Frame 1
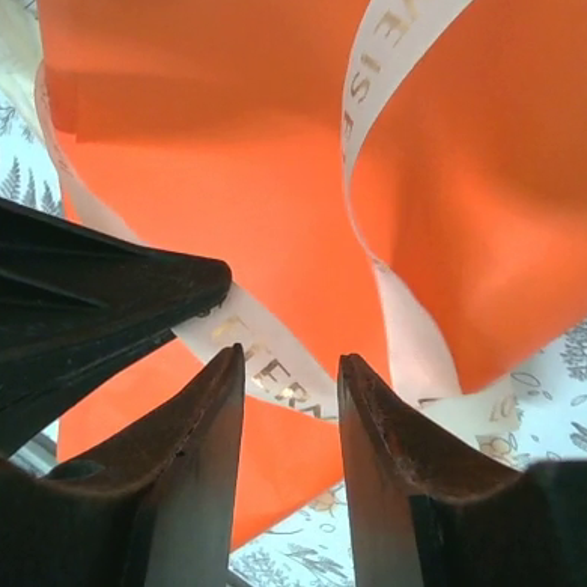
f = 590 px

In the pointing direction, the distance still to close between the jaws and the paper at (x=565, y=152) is 0.053 metres.
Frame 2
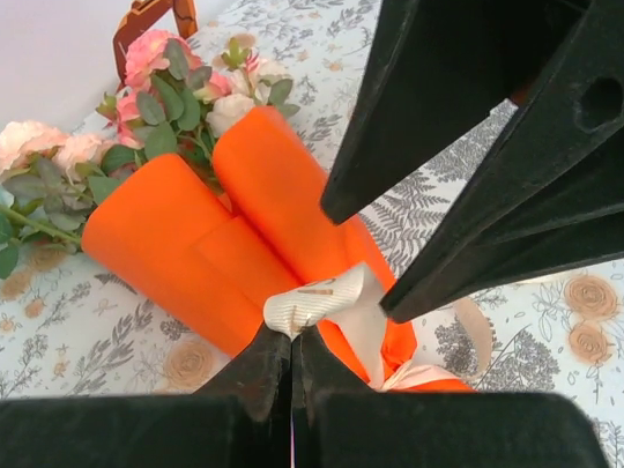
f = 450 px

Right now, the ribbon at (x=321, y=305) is 0.029 metres from the gripper tips.
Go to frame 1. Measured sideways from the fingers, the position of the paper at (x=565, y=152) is 0.076 metres to the right.
